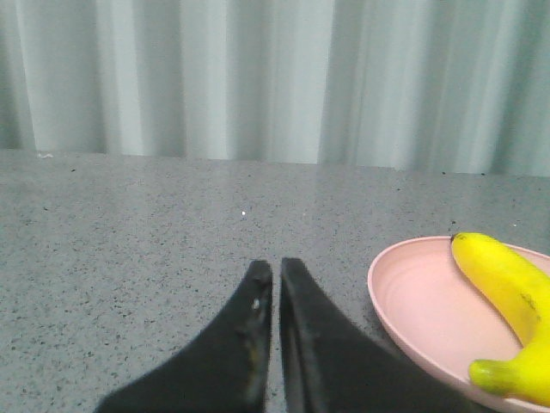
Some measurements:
<question>Which gripper side, left or right, should face the banana seen at (516,287) for a sideways push, as the camera sees it?</question>
<answer>right</answer>
<question>Should a planner that only sees the right half of the picture be able to grasp the banana seen at (516,287)?</question>
<answer>yes</answer>
